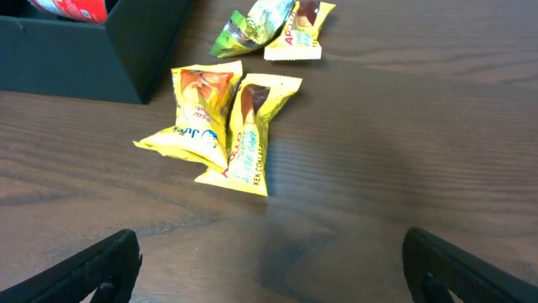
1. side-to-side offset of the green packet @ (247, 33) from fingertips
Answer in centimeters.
It's 1.9 centimeters to the left.
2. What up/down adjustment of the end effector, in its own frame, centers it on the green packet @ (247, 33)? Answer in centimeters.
You'd move 6.5 centimeters up.
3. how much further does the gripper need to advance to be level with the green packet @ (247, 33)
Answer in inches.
The green packet @ (247, 33) is 8.2 inches ahead.
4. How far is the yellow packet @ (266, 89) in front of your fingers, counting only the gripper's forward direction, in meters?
Approximately 0.150 meters.
